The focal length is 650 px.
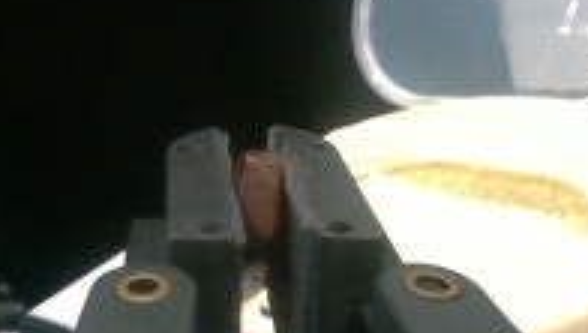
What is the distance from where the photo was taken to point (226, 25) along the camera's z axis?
1.451 m

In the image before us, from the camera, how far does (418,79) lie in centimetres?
37.1

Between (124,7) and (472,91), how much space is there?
107.1cm

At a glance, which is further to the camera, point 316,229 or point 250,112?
point 250,112

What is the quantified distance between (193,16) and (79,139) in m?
0.367

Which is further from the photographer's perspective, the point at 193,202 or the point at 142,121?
the point at 142,121

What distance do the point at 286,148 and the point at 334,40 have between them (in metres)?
1.569

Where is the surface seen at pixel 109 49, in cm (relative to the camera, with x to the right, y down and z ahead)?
(-37.5, -23.8, 128.0)

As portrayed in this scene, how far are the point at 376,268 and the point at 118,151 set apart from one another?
1.310 meters

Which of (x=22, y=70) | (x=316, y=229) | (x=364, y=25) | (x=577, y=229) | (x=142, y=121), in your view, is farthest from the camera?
(x=142, y=121)

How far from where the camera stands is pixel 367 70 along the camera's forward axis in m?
0.386

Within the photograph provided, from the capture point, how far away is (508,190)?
12.87 inches

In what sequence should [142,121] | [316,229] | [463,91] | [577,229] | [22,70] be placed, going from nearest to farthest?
[316,229] < [577,229] < [463,91] < [22,70] < [142,121]

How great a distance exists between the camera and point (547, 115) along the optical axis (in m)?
0.322

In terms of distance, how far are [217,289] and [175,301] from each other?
0.040 ft

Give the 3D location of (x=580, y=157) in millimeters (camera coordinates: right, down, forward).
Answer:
(118, -4, 296)

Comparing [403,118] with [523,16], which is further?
[403,118]

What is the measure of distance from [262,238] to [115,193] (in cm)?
130.7

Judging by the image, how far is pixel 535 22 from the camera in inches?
12.67

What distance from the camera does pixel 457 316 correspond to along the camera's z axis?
70 millimetres

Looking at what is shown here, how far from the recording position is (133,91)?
133.2 cm

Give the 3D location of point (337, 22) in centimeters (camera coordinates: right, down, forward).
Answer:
(10.0, -35.3, 162.0)

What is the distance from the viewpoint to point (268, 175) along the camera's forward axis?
0.099 metres
